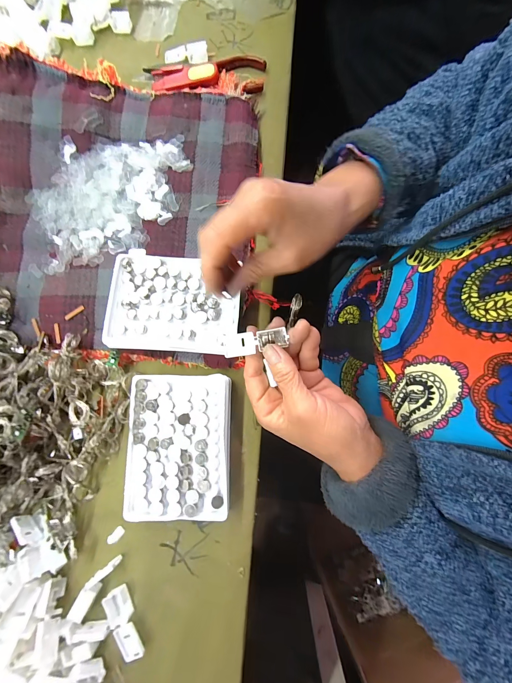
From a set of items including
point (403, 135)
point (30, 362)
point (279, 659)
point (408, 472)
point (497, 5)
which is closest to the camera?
point (408, 472)

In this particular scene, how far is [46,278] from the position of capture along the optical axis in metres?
0.30

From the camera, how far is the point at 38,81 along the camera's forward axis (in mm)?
302

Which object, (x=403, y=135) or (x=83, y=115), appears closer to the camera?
(x=403, y=135)

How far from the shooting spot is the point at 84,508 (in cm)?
27.0

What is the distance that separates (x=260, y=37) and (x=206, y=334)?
406 millimetres

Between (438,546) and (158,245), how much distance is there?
0.37 meters

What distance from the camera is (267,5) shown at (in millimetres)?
376

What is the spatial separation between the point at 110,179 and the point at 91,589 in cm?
40.2

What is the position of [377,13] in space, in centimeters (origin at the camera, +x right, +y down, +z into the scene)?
(21.7, -58.2, 49.0)

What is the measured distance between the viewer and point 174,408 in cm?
26.4

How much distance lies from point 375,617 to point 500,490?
100.5cm

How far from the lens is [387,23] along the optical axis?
1.600ft

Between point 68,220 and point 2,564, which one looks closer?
point 2,564

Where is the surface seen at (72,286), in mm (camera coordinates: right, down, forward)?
(-196, -59, 294)

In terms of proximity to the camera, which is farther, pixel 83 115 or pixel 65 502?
pixel 83 115

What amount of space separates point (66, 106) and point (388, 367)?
1.468 feet

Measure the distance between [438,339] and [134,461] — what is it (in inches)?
11.23

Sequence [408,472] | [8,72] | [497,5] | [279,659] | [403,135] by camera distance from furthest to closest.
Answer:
[279,659]
[497,5]
[8,72]
[403,135]
[408,472]

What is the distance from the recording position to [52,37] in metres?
0.37

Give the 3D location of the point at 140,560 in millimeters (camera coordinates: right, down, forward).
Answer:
(-110, 207, 261)

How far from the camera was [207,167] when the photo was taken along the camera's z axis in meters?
0.31

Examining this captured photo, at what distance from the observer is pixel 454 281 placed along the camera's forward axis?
20.2cm
